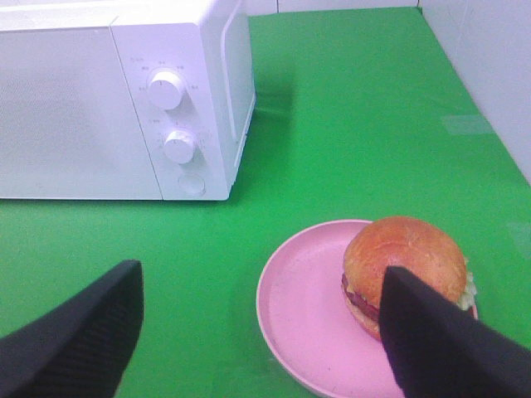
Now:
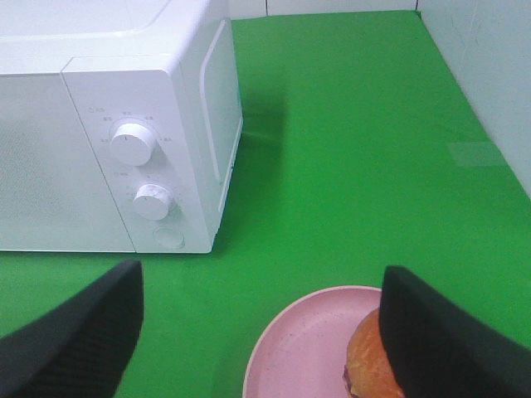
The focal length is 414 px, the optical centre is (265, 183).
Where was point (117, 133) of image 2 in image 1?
[153, 80]
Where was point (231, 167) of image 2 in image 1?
[246, 134]
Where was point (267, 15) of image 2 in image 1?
[278, 12]
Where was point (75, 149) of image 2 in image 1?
[116, 97]
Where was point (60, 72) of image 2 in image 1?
[109, 25]
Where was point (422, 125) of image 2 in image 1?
[419, 102]
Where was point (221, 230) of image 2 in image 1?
[236, 184]
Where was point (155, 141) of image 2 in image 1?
[184, 89]
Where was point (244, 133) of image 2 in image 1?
[256, 108]
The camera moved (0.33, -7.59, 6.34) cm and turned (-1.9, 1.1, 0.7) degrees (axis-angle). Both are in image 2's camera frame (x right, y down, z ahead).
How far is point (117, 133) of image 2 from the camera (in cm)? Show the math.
Match in image 1: (153, 80)
Lens distortion: small
Corrected for the turn = (153, 80) rotated by (1.9, -1.1, -0.7) degrees = (142, 66)
Shift in y = 66 - 133 = -67 px
Pixels from centre = 66 - 183 = -117 px
Depth = (focal length × move down - pixels from centre × move ahead) / shift = (414 × (-7.59) - (-117) × 6.34) / (-67) = (-3142.26 - (-741.78)) / (-67) = -2400.48 / (-67) = 35.8 cm
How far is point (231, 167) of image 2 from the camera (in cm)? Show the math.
Match in image 1: (246, 134)
Lens distortion: small
Corrected for the turn = (246, 134) rotated by (1.9, -1.1, -0.7) degrees = (237, 120)
Shift in y = 120 - 167 = -47 px
Pixels from centre = 120 - 183 = -63 px
Depth = (focal length × move down - pixels from centre × move ahead) / shift = (414 × (-7.59) - (-63) × 6.34) / (-47) = (-3142.26 - (-399.42)) / (-47) = -2742.84 / (-47) = 58.4 cm
